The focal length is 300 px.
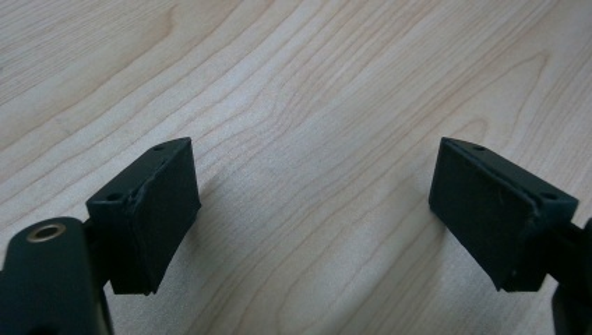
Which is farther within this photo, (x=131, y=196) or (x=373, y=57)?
(x=373, y=57)

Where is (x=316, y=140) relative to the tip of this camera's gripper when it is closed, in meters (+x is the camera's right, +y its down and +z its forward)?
(0.003, -0.006, 0.009)

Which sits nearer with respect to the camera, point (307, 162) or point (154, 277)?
point (154, 277)

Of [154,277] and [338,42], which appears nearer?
[154,277]

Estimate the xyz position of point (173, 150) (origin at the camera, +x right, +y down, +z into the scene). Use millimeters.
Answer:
(-33, -5, 81)

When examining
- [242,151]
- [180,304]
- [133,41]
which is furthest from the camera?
[133,41]

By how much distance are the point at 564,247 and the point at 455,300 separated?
4.3cm

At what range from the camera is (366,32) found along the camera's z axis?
0.139 metres

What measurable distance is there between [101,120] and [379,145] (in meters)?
0.109

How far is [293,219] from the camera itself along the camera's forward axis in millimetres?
104

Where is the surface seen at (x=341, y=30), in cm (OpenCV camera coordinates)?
(2.1, -6.4, 13.9)

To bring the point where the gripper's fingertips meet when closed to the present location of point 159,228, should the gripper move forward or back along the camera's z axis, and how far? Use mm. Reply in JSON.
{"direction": "back", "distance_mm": 37}

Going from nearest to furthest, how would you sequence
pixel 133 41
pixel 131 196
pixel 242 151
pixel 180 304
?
1. pixel 131 196
2. pixel 180 304
3. pixel 242 151
4. pixel 133 41

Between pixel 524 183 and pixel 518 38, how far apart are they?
10.9 cm

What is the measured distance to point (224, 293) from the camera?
0.095 meters

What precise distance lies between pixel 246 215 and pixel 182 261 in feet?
0.083

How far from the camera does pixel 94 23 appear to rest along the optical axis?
0.457ft

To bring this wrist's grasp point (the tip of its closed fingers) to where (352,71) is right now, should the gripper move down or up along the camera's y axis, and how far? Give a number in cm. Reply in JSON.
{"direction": "up", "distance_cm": 3.6}

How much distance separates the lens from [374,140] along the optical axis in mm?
117

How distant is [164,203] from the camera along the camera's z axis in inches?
2.86

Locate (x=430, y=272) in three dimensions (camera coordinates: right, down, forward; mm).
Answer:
(44, 34, 98)

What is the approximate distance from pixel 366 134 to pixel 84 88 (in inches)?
4.62

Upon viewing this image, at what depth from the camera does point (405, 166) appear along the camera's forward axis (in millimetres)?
113

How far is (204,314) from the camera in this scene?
0.305 ft

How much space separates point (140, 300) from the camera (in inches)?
3.72

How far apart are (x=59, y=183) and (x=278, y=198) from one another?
80 millimetres

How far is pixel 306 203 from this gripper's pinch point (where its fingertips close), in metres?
0.017
